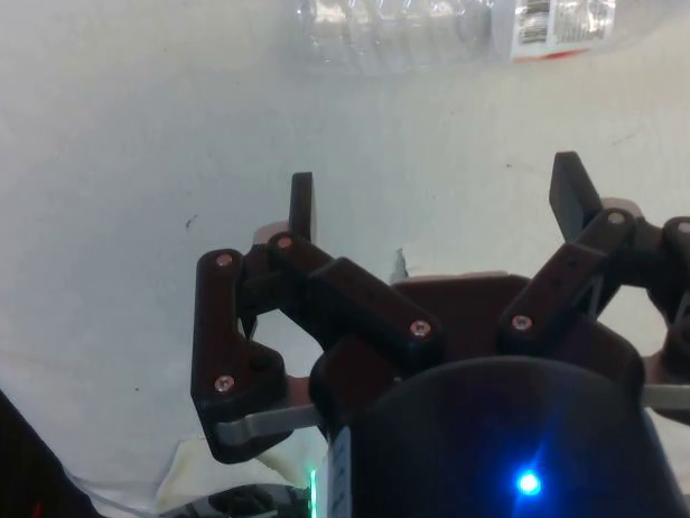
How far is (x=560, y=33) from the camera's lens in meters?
0.334

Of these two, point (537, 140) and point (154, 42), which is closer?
point (154, 42)

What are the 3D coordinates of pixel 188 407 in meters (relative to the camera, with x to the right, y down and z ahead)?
(-0.147, 0.139, 0.640)

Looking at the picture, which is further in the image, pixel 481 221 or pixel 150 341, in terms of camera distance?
pixel 150 341

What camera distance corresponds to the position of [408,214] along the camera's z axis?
48.6 centimetres

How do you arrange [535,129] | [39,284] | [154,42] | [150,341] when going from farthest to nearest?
[150,341], [39,284], [535,129], [154,42]

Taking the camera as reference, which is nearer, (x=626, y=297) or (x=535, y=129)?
(x=535, y=129)

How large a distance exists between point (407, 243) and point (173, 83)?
0.649 feet

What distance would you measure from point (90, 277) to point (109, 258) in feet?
0.090

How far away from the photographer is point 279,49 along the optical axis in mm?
403

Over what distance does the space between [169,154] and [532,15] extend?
24.2 centimetres

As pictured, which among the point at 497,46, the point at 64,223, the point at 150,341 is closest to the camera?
the point at 497,46

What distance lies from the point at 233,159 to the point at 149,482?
432 millimetres

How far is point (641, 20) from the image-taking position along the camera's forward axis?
0.338m

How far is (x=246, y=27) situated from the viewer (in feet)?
1.293

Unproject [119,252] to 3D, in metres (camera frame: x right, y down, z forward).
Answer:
(-0.167, -0.004, 0.508)

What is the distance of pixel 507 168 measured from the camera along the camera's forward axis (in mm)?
462

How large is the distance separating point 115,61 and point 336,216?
0.174 meters

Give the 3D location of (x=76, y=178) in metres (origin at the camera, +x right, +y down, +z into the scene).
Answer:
(-0.180, -0.054, 0.464)

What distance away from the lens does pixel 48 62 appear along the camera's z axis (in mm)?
407

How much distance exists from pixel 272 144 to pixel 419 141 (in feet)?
0.314

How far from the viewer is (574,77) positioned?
1.368 feet

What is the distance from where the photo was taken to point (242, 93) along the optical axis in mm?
422
